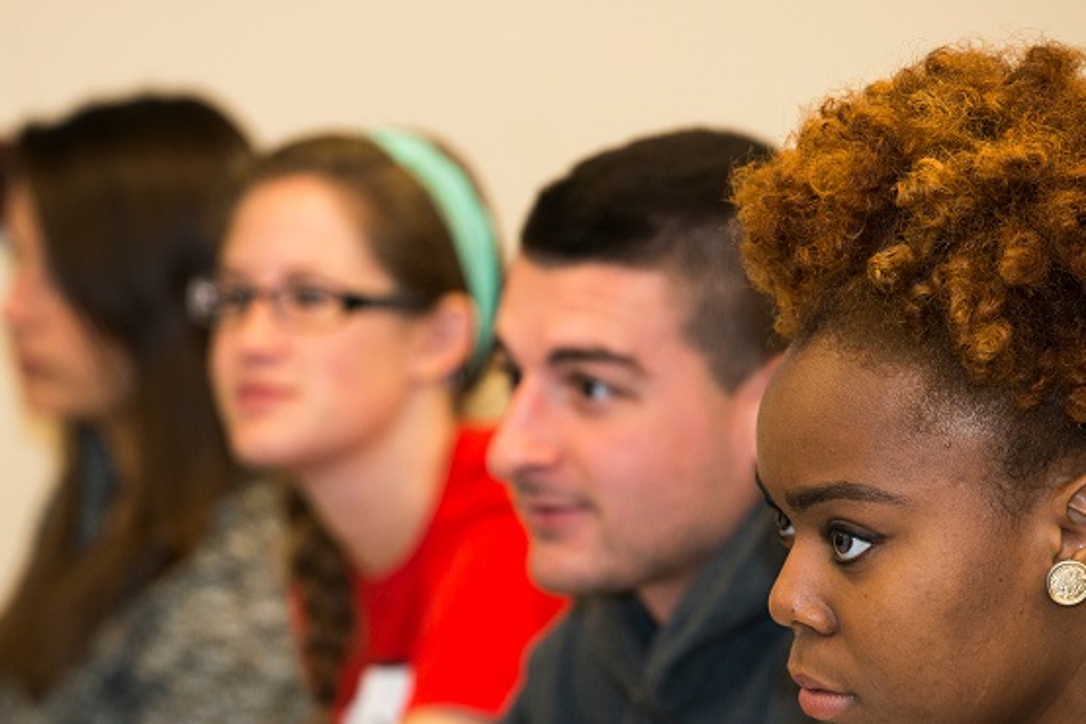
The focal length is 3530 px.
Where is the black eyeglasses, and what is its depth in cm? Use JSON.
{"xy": [286, 304], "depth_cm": 249.7}
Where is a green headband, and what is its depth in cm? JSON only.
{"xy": [456, 220], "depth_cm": 250.6}
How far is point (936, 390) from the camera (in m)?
1.547
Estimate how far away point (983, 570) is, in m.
1.549
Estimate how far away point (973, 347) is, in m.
1.520
